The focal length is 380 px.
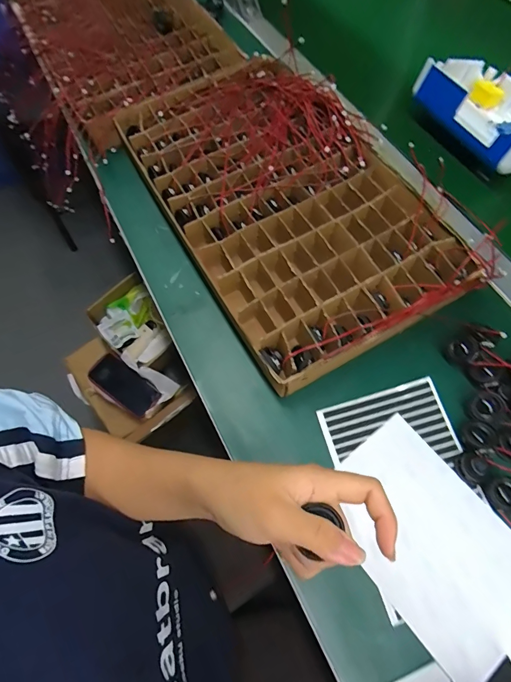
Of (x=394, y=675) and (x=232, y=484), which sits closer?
(x=232, y=484)

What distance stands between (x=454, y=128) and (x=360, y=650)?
0.592 meters

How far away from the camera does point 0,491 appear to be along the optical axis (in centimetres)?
21.9

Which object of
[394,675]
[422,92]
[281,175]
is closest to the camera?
[394,675]

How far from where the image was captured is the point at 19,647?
192 millimetres

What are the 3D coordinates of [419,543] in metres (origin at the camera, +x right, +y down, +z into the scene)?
(0.143, 0.176, 0.333)

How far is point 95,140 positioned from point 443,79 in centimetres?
47.4

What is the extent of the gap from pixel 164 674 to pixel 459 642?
0.745 ft

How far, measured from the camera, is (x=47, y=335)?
2012 mm

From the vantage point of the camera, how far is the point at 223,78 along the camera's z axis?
0.554 meters

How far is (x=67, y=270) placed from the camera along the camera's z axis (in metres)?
1.625

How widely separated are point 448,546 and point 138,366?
70.4 centimetres

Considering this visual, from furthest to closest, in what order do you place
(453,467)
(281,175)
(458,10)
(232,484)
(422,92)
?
(458,10) → (422,92) → (281,175) → (453,467) → (232,484)

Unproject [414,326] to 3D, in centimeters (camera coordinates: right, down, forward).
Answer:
(17.5, -1.6, 42.2)

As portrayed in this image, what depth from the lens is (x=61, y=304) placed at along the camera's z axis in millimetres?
1839

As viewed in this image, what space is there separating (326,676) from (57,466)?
0.374m

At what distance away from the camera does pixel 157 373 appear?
2.873ft

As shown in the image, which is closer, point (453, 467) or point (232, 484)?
point (232, 484)

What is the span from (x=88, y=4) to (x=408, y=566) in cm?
87.3

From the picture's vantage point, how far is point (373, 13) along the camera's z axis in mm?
1552

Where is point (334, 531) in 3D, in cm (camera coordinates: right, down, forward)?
(4.5, 11.0, 22.1)

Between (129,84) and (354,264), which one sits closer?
(354,264)

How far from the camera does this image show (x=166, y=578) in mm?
313
